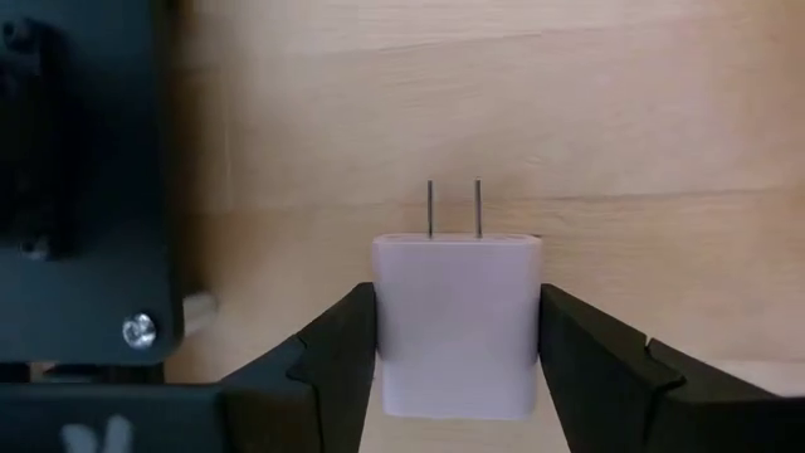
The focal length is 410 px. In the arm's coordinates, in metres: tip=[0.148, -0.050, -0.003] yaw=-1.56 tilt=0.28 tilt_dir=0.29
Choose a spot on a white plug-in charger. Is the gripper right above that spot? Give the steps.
White plug-in charger: pixel (457, 281)
Spot straight below the gripper: (443, 301)
Error right in the image ≈ 0.003 m
Error up in the image ≈ 0.007 m
Image right, in the arm's axes = (cos(yaw), sin(yaw)) = (cos(-1.56), sin(-1.56)) = (0.011, -1.000)
Image up, in the arm's axes = (-sin(yaw), cos(yaw)) = (1.000, 0.011)
Move = error right * image right + error up * image up = 0.003 * (0.011, -1.000) + 0.007 * (1.000, 0.011) = (0.007, -0.003) m
Goal = tip + move = (0.148, -0.050) + (0.007, -0.003) = (0.155, -0.053) m
Length of the move = sqrt(0.007^2 + (-0.003)^2) = 0.008 m
Lined up (within 0.02 m)? 0.008 < 0.02, so yes
